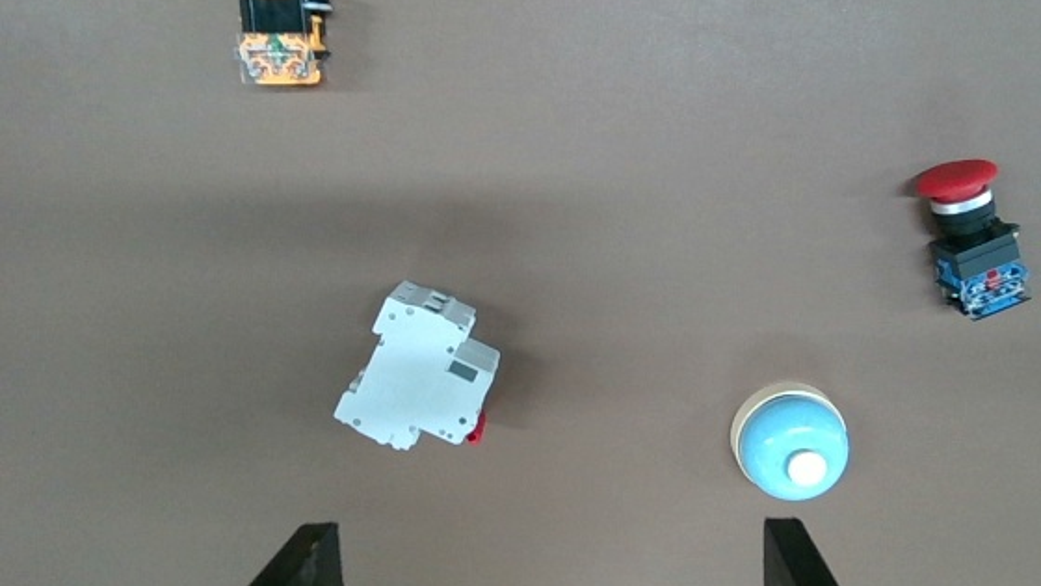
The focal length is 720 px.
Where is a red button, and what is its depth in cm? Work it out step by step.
Position in the image: (952, 183)
Endpoints: (917, 181), (991, 181)
Apparent size = 991 - 917 = 74 px
Physical size: about 3.5 cm
Depth = focal length * physical size / apparent size = 720 * 3.5 / 74 = 34.1 cm
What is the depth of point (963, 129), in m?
0.379
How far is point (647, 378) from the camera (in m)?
0.409
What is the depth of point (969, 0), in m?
0.363
